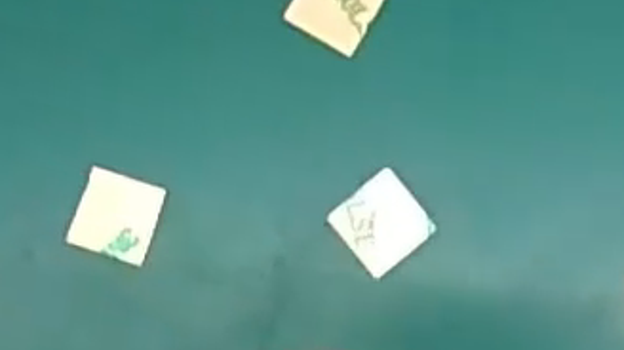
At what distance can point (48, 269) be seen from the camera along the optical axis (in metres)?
0.23

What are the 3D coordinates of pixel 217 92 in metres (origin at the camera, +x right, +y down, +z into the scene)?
(-0.018, -0.016, 0.233)

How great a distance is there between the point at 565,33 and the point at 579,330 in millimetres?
58

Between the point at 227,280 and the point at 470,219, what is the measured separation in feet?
0.16

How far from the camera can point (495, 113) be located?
22.8 centimetres

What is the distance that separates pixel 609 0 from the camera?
0.754 feet

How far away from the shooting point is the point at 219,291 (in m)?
0.22

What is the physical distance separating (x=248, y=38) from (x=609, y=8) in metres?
0.07

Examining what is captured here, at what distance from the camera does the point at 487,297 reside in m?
0.22

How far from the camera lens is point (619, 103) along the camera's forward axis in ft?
0.74

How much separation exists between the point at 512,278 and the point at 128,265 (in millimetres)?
73

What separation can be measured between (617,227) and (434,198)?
35mm

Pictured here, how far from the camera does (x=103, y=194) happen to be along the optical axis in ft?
0.76

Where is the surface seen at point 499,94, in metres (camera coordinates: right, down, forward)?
(0.036, -0.016, 0.228)

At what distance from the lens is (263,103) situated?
0.23 metres

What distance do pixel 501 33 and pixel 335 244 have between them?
0.05 meters

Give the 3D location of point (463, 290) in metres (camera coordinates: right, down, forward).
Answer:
(0.029, 0.022, 0.221)

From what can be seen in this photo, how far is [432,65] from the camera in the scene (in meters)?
0.23
